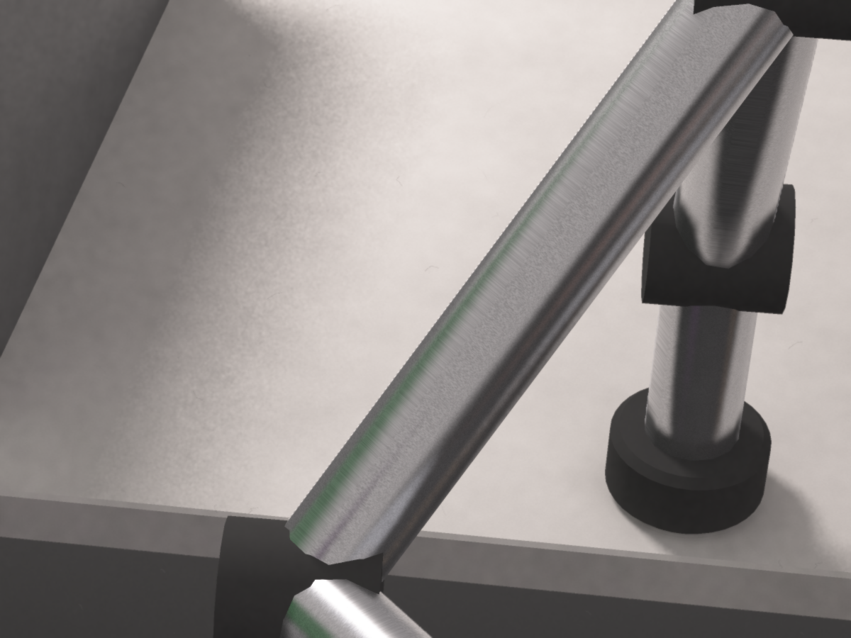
Q: Please compare the spot at pixel column 472, row 381 and the spot at pixel column 569, row 15 and say which is nearer to the camera.
A: The spot at pixel column 472, row 381.
Q: Depth reading at the spot at pixel column 709, row 310?
A: 1.35 m.
Q: depth from camera for the spot at pixel column 633, row 12
A: 1.75 m.
Q: From the camera, how far is the spot at pixel column 8, row 308?
A: 1.49 m.
Q: So how far away from us is the spot at pixel column 525, row 575 in this picture?
A: 1.42 m.
